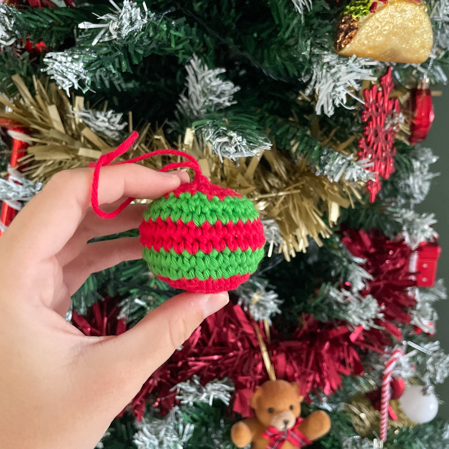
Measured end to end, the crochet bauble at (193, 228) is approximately 0.090 m.
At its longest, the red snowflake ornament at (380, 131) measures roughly 0.082 m.
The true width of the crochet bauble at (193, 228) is 0.052 m.
